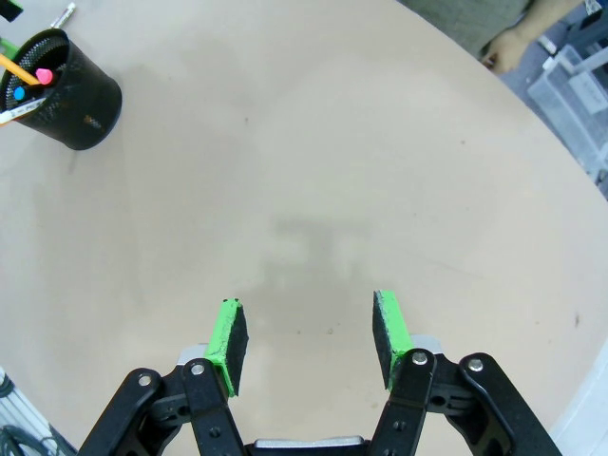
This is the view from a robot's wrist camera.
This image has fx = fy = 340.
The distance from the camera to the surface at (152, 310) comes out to 276 mm.
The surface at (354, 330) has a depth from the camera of 281 mm.
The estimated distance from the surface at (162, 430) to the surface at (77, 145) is 286 mm.
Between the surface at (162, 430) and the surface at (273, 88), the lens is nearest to the surface at (162, 430).
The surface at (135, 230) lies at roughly 278 mm from the camera.
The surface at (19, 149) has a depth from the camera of 277 mm.
